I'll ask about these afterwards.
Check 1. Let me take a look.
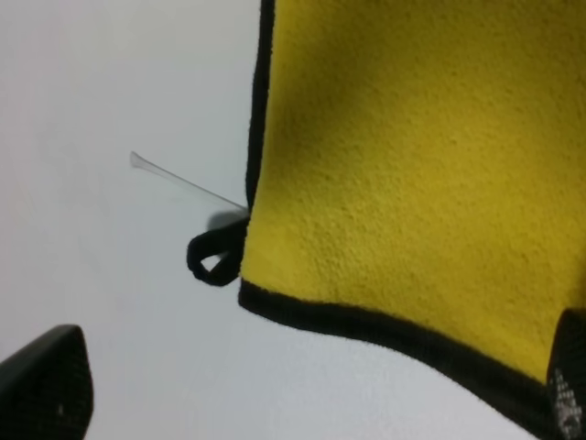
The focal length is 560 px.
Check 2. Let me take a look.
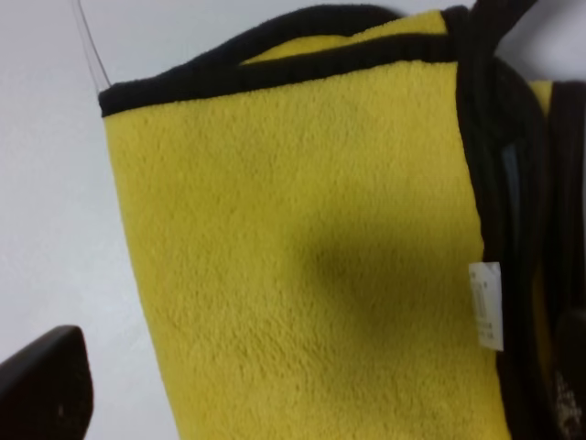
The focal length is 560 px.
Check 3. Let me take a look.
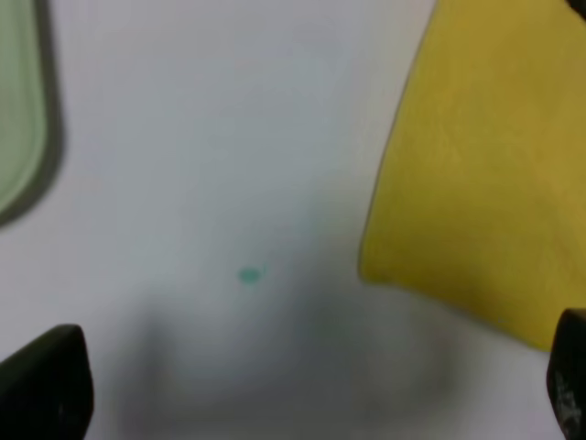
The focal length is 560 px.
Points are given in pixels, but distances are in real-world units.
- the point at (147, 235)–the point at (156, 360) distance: 2 inches
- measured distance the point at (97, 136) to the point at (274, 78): 3 inches
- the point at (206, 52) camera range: 9 inches
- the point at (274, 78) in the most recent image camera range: 9 inches
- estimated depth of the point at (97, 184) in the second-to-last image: 10 inches
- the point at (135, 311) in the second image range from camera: 10 inches
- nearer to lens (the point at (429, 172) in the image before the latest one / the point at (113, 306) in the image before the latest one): The point at (429, 172) in the image before the latest one
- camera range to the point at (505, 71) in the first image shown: 6 inches
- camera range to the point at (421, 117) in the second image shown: 8 inches
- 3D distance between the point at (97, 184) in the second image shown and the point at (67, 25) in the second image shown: 3 inches
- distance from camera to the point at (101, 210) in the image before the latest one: 10 inches
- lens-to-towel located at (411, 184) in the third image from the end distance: 6 inches
